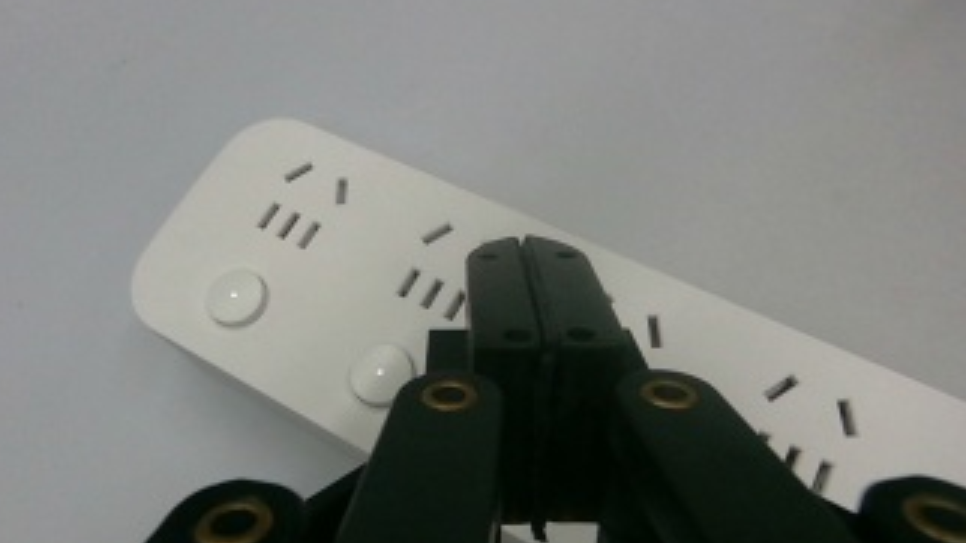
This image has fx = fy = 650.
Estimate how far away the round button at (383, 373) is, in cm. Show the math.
True size ≈ 1.5 cm
Endpoints: (359, 398), (405, 351)
Size in the image = √((405 - 359)² + (398 - 351)²) = 66 px
Distance from the camera = focal length × true size / size in the image = 650 × 1.5 / 66 = 14.8 cm
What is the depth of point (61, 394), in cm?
18.7
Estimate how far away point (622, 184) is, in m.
0.193
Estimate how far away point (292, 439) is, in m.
0.175
